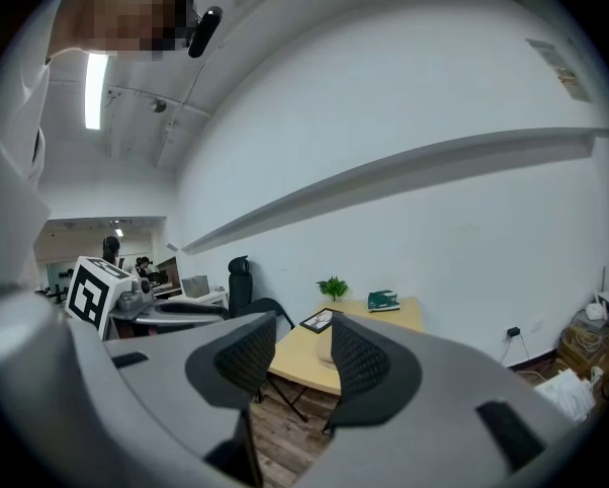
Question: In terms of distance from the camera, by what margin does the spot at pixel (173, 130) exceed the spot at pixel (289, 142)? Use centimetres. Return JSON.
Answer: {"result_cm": 54.7}

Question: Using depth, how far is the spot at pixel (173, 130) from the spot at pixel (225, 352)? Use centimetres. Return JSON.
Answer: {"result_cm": 292.2}

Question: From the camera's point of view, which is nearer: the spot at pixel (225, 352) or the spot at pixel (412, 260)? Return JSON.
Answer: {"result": "spot at pixel (225, 352)"}

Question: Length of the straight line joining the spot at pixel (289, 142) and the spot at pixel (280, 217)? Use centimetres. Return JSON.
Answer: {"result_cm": 56.7}

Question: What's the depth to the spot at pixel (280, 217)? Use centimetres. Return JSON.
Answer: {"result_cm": 120.5}

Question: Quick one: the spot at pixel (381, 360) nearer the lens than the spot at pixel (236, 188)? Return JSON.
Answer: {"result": true}

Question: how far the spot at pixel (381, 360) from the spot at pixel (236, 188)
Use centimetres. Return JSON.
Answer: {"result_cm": 148.3}

